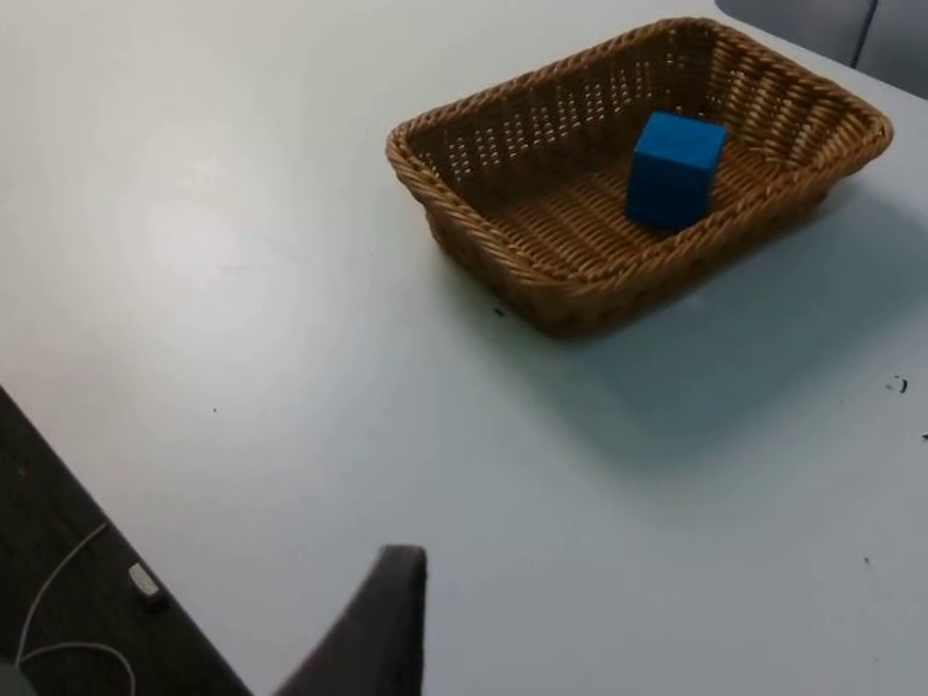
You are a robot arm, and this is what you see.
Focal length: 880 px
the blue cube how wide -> Roughly 0.047 metres
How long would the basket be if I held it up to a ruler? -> Roughly 0.270 metres
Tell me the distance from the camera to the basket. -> Roughly 0.595 metres
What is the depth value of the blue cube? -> Roughly 0.525 metres
